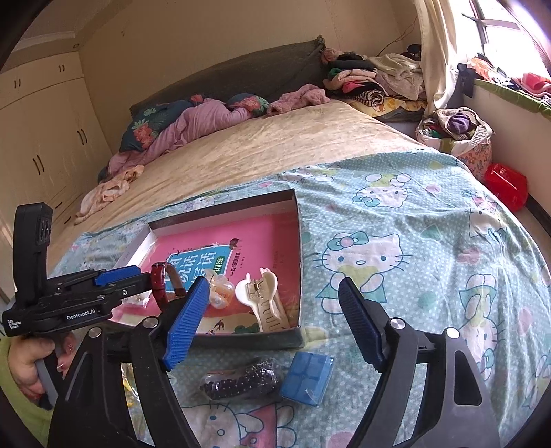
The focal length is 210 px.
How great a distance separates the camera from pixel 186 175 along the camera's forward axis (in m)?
0.672

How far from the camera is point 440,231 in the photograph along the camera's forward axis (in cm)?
20.9

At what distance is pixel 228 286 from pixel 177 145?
147.4cm

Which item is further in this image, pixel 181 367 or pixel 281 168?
pixel 281 168

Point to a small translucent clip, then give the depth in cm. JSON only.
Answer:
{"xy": [219, 293], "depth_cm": 21.1}

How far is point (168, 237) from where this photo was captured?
37.5 centimetres

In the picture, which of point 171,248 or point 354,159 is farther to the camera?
point 354,159

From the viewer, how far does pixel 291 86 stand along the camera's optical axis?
1.607m

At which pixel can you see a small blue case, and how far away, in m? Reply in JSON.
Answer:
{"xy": [308, 377], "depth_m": 0.126}

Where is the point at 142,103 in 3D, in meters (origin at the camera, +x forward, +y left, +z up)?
(1.767, 1.491, 1.404)

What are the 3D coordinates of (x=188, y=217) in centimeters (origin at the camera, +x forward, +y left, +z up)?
(36.4, 15.4, 1.7)

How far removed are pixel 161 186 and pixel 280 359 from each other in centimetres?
73.5

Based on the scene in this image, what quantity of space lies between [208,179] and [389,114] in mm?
1353

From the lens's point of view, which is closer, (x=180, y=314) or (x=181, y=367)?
(x=180, y=314)

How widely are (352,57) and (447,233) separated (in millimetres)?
1880

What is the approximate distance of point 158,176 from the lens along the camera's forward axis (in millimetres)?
826

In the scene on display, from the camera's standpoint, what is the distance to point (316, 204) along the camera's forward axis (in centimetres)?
33.0

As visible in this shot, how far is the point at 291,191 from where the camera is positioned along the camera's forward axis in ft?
1.054

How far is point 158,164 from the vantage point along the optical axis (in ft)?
3.654
